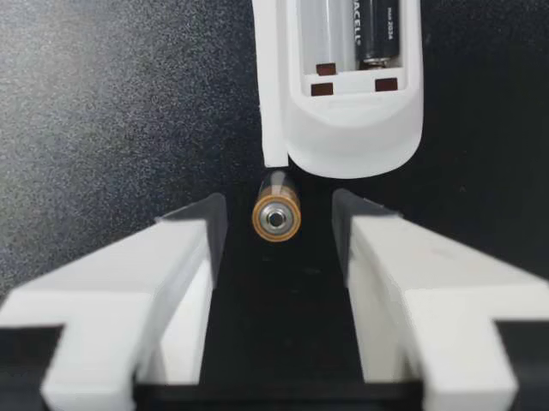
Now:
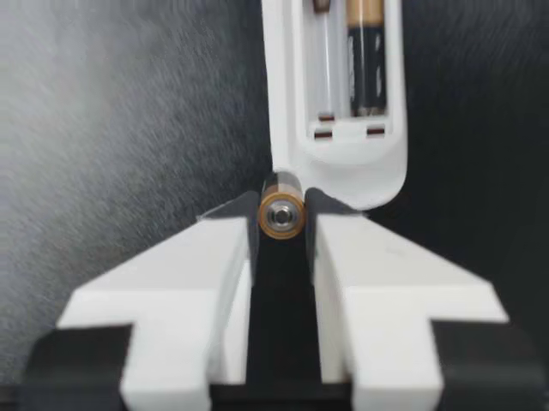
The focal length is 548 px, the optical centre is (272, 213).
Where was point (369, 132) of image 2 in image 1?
[378, 85]
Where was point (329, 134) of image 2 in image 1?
[330, 89]
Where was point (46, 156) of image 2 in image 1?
out of view
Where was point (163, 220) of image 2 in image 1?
[134, 190]
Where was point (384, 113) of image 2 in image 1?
[397, 64]
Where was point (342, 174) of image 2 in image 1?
[345, 137]
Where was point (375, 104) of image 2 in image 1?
[385, 54]
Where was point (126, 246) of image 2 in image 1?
[92, 220]
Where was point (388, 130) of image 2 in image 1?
[401, 84]
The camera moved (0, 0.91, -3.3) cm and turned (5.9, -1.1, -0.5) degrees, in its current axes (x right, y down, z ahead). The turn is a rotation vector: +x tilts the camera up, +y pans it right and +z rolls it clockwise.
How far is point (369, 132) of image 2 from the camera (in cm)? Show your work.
Same point in image 1: (378, 85)
Lens distortion: small
Without the rotation = (378, 85) rotated by (-5.9, 1.1, 0.5) degrees = (388, 144)
Disparity in x = 388 - 369 = 19 px
Pixels from centre = 388 - 272 = 116 px
Depth = (focal length * move right - pixels from centre * move ahead) / disparity = (548 * 0 - 116 * (-3.3)) / 19 = (0 - (-382.8)) / 19 = 382.8 / 19 = 20.1 cm
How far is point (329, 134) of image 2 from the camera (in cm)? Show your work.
Same point in image 1: (330, 89)
Lens distortion: small
Without the rotation = (330, 89) rotated by (-5.9, 1.1, 0.5) degrees = (340, 148)
Disparity in y = 148 - 134 = 14 px
Pixels from centre = 148 - 213 = -65 px
Depth = (focal length * move down - pixels from centre * move ahead) / disparity = (548 * 0.91 - (-65) * (-3.3)) / 14 = (498.68 - 214.5) / 14 = 284.18 / 14 = 20.3 cm
